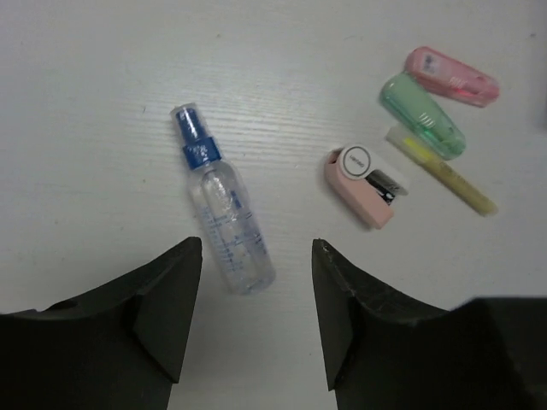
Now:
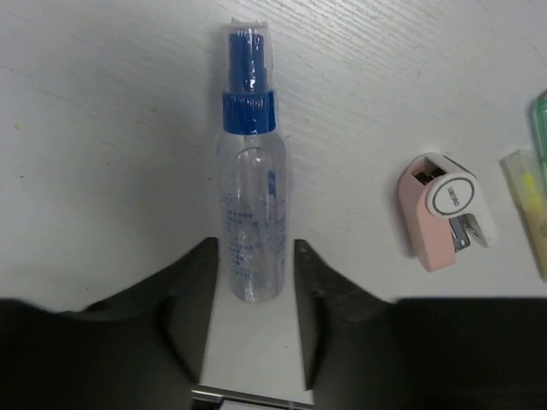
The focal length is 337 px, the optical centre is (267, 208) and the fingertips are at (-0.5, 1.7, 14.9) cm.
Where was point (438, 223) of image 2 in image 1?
[360, 184]
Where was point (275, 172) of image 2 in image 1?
[232, 183]
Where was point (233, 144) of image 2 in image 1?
[197, 176]
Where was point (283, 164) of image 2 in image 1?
[236, 179]
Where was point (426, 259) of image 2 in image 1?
[371, 217]
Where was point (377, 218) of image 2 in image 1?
[322, 205]
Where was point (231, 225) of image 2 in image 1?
[215, 231]
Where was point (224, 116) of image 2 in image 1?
[187, 161]
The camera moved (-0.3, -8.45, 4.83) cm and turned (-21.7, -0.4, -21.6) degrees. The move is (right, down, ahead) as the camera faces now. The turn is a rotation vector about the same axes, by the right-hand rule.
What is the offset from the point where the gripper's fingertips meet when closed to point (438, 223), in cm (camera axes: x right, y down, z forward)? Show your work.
Same point in image 1: (360, 184)
Lens distortion: small
Corrected for the turn = (360, 184) rotated by (21.7, 0.4, 21.6) degrees = (398, 90)
Shift in y = 90 - 223 = -133 px
Pixels from centre = 90 - 208 = -118 px
Depth = (focal length × move down - pixels from centre × move ahead) / shift = (337 × (-8.45) - (-118) × 4.83) / (-133) = (-2847.65 - (-569.94)) / (-133) = -2277.71 / (-133) = 17.1 cm
Right of the camera = (x - centre x) × depth / focal length = (438 - 267) × 17.1 / 337 = 8.7 cm
Down from the camera = (y - centre y) × depth / focal length = (223 - 208) × 17.1 / 337 = 0.8 cm
From the fingertips = (right, down, depth) - fingertips = (8.7, 0.8, 17.1) - (-0.5, 1.7, 14.9) = (9.2, -0.9, 2.2) cm
If I closed now, would that point be between the fingertips? no
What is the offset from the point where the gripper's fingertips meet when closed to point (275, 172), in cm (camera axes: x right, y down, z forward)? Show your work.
Same point in image 1: (232, 183)
Lens distortion: small
Corrected for the turn = (232, 183) rotated by (21.7, 0.4, 21.6) degrees = (269, 35)
Shift in y = 35 - 172 = -137 px
Pixels from centre = 35 - 208 = -173 px
Depth = (focal length × move down - pixels from centre × move ahead) / shift = (337 × (-8.45) - (-173) × 4.83) / (-137) = (-2847.65 - (-835.59)) / (-137) = -2012.06 / (-137) = 14.7 cm
Right of the camera = (x - centre x) × depth / focal length = (275 - 267) × 14.7 / 337 = 0.3 cm
Down from the camera = (y - centre y) × depth / focal length = (172 - 208) × 14.7 / 337 = -1.6 cm
From the fingertips = (right, down, depth) - fingertips = (0.3, -1.6, 14.7) - (-0.5, 1.7, 14.9) = (0.8, -3.3, -0.2) cm
If I closed now, would that point be between the fingertips? no
